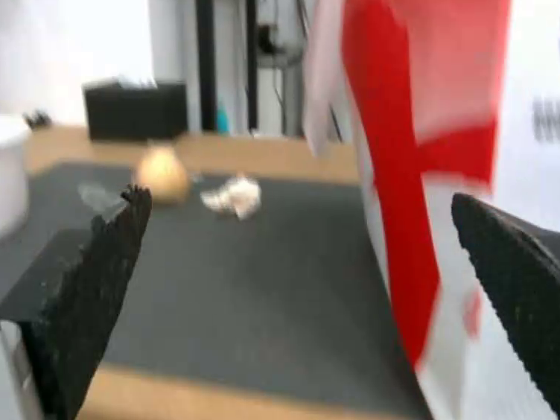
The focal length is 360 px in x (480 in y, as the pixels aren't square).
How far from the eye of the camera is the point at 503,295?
10.1 centimetres

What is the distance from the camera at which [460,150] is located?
20.5 centimetres

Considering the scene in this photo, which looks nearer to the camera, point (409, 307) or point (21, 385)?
point (21, 385)

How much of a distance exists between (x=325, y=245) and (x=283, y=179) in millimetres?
207

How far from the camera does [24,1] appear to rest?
912 mm

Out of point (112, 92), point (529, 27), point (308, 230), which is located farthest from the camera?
point (112, 92)

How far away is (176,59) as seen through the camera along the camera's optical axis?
3.323 ft

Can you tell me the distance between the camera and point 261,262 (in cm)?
43.3

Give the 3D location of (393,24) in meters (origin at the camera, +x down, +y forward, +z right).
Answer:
(-0.085, 0.219, 0.069)

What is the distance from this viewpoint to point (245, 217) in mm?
526

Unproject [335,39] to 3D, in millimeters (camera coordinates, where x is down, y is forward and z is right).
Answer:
(-93, 259, 40)

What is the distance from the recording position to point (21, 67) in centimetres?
96.4

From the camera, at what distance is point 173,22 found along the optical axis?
977mm

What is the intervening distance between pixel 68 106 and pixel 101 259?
1.049 metres

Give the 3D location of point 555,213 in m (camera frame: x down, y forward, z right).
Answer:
(0.001, 0.197, 0.149)

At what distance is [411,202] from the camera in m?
0.237

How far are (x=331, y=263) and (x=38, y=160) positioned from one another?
640mm

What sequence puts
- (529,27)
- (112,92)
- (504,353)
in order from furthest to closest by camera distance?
(112,92) > (504,353) > (529,27)

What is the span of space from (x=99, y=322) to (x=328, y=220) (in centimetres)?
44.4

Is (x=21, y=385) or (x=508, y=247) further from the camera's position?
(x=508, y=247)

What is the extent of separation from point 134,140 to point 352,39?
690 mm

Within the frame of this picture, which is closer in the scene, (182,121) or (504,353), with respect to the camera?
(504,353)

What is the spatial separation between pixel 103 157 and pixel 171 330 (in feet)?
1.689
